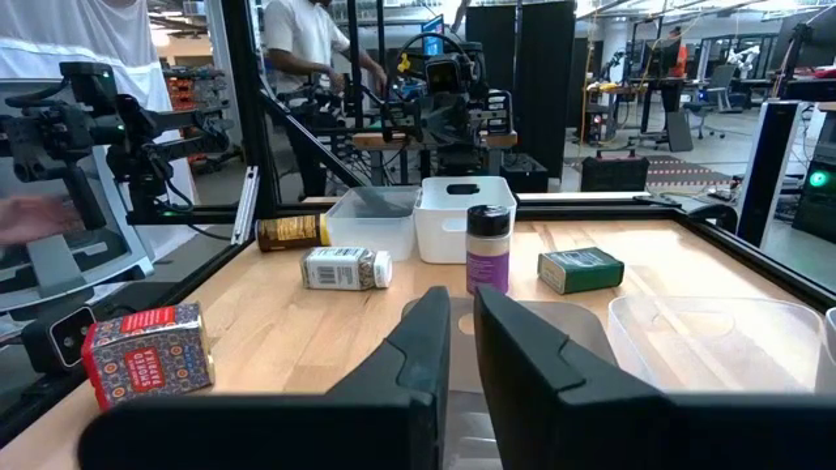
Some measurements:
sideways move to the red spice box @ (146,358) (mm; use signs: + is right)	-222
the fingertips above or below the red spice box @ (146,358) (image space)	above
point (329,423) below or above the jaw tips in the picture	below
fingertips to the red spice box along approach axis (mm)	179
